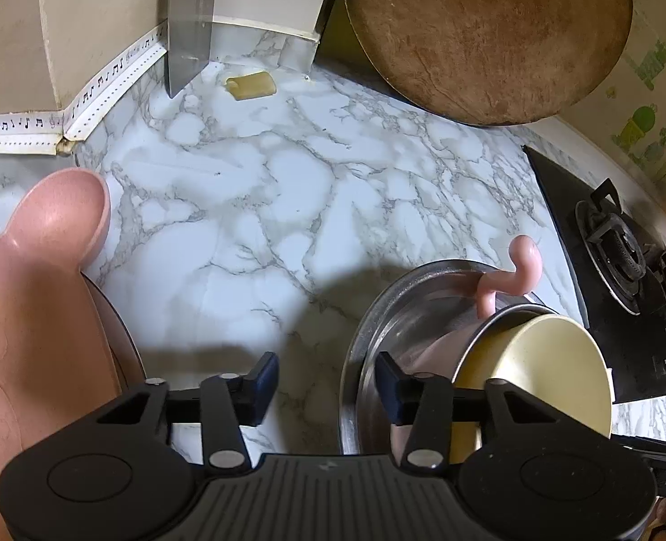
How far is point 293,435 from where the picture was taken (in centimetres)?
17.5

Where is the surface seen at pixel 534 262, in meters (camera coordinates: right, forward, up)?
(0.108, 0.159, 0.005)

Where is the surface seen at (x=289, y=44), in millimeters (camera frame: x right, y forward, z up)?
(-48, 323, 259)

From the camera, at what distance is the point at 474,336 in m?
0.134

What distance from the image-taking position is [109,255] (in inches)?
7.52

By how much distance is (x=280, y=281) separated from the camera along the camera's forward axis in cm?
22.1

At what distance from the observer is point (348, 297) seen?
0.231 meters

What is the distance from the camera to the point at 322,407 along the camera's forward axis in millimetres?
188

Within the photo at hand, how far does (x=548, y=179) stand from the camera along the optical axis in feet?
1.415

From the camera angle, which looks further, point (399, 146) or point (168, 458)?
point (399, 146)

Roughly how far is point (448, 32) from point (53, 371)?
456 mm

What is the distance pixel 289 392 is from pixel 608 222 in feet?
1.415

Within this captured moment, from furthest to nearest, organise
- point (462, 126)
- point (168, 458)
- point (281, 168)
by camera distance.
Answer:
point (462, 126) → point (281, 168) → point (168, 458)

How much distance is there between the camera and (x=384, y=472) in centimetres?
5.5

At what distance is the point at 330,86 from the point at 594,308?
16.55 inches

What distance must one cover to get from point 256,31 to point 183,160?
0.195 metres

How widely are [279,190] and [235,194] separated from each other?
3.6 centimetres

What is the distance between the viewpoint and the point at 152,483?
4.6 centimetres

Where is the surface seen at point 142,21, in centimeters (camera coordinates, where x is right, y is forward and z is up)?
(-16.0, 19.4, 21.3)

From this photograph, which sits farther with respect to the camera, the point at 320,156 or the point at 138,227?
the point at 320,156

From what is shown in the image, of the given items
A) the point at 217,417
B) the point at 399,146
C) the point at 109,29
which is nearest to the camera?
the point at 217,417

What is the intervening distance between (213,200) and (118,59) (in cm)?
14.9
